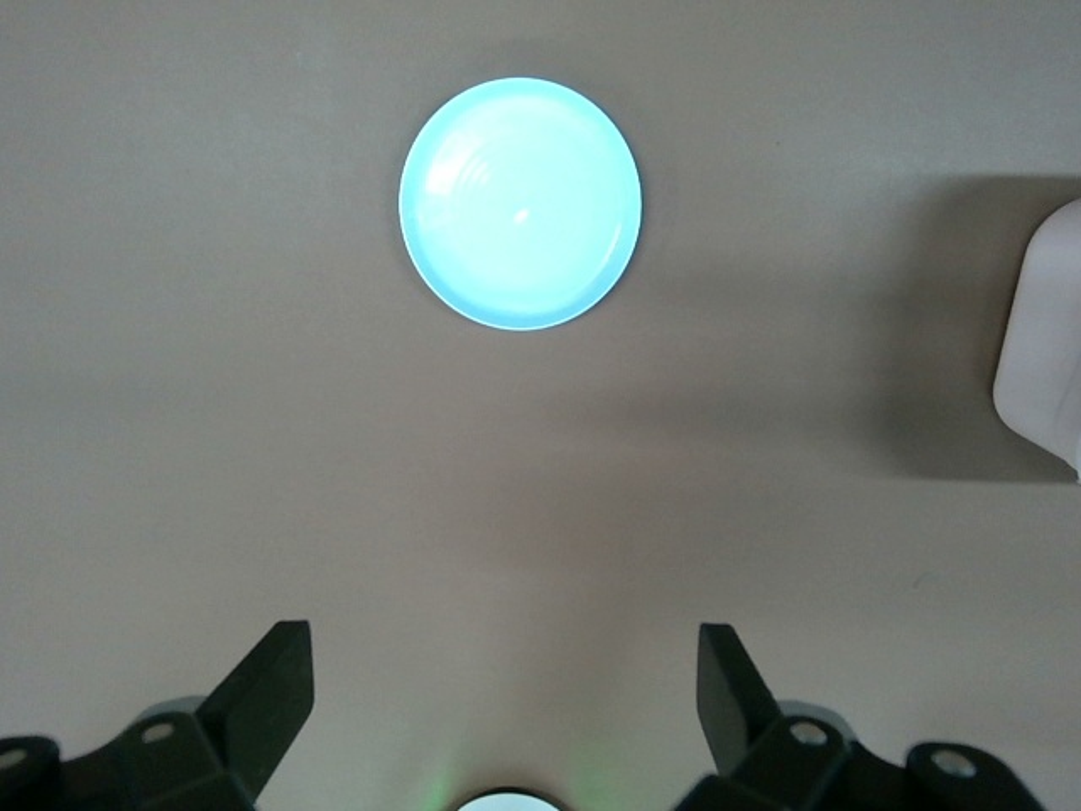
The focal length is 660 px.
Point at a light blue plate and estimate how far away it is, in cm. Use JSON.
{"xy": [519, 201], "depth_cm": 51.0}
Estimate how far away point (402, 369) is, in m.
0.554
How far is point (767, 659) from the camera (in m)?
0.638
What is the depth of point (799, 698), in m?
0.652
